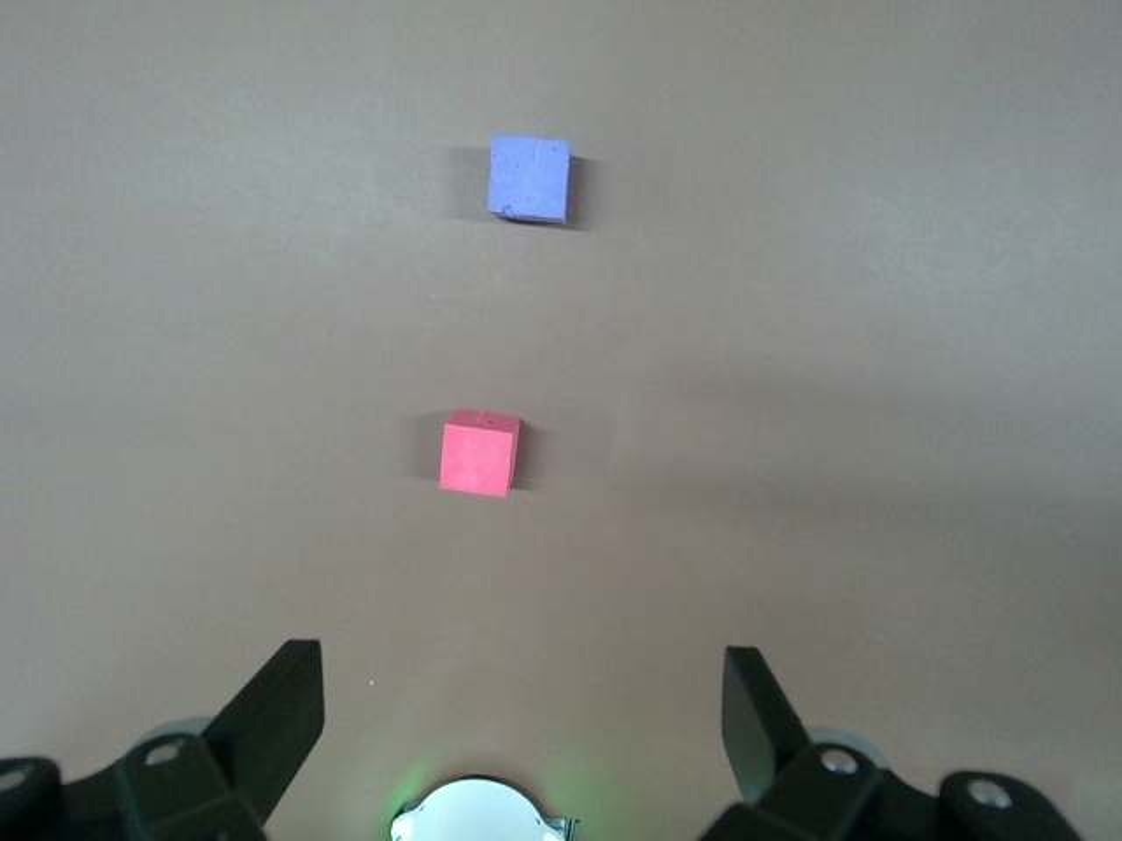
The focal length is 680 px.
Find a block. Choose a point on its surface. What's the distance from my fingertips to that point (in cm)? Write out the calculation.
Where the fingertips would meet: at (523, 684), depth ≈ 16.4 cm
Block: at (528, 165), depth ≈ 53.2 cm
Forward = object depth - fingertip depth = 53.2 - 16.4 = 36.8 cm
Right of the fingertips ≈ -1.9 cm
Down from the fingertips ≈ -26.8 cm
Distance = √(forward² + right² + down²) = √(36.8² + (-1.9)² + (-26.8)²) = 45.6 cm
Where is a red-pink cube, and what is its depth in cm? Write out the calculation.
Location: (481, 438)
Edges: (472, 493), (484, 411)
Apparent size = √((484 - 472)² + (493 - 411)²) = 83 px
Actual size ≈ 7.5 cm
Depth = focal length · actual size / apparent size = 680 · 7.5 / 83 = 61.4 cm
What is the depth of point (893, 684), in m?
0.687
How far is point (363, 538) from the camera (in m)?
0.666
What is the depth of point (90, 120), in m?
0.585
